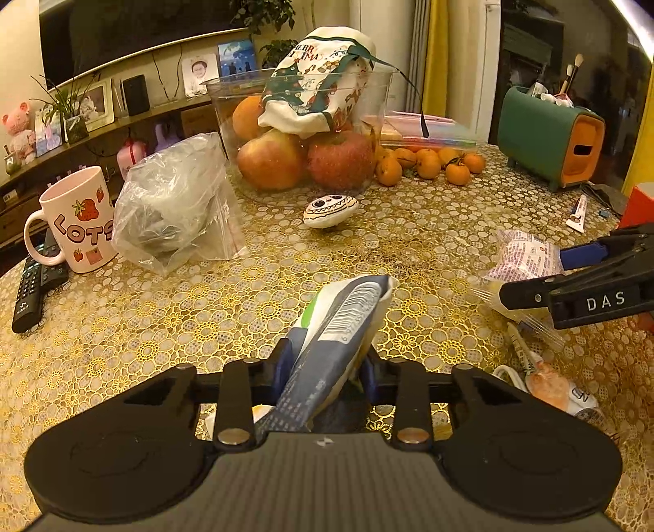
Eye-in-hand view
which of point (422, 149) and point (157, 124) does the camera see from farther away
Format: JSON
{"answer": "point (157, 124)"}
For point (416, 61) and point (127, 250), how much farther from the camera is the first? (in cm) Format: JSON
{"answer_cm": 97.3}
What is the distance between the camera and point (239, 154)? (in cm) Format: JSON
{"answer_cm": 34.0}
